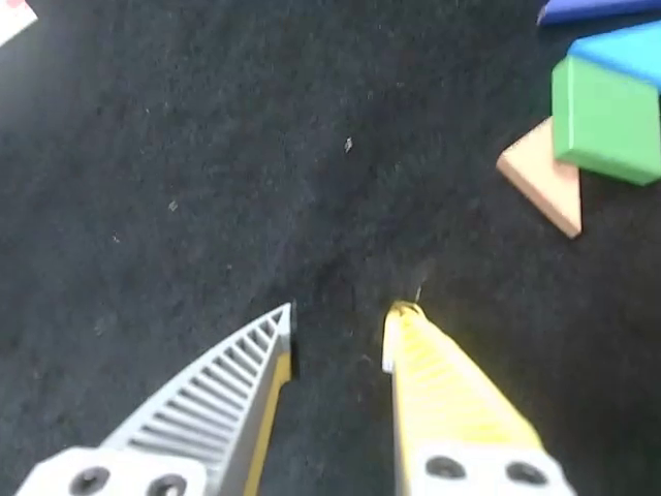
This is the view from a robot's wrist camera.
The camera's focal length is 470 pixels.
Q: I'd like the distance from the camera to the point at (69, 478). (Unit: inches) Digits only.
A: 2.7
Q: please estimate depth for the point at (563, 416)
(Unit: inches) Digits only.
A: 5.5
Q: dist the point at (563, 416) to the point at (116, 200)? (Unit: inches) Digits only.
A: 6.5
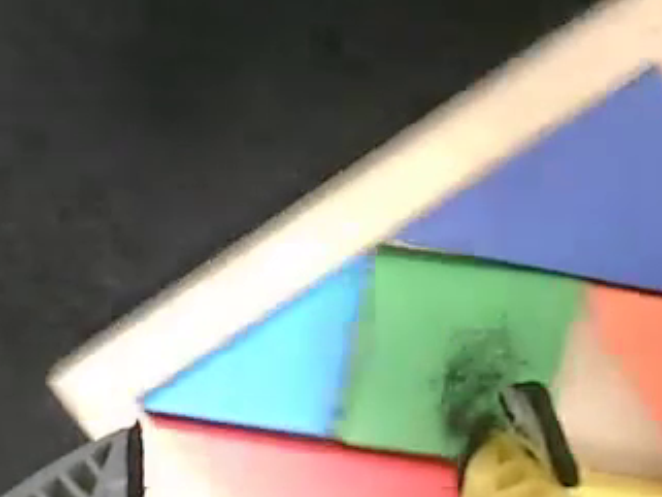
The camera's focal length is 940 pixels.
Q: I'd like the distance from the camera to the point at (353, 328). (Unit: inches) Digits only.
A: 6.2
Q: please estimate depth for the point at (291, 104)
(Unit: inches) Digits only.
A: 5.8
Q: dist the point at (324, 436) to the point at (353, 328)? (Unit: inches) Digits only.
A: 0.8
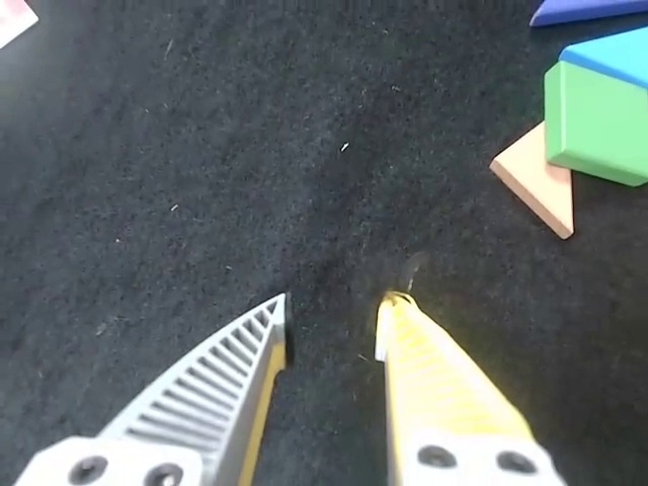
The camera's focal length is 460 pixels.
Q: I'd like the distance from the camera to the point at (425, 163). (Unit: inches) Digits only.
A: 6.4
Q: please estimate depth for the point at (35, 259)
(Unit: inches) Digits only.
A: 6.7
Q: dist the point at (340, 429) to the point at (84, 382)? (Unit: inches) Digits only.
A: 3.4
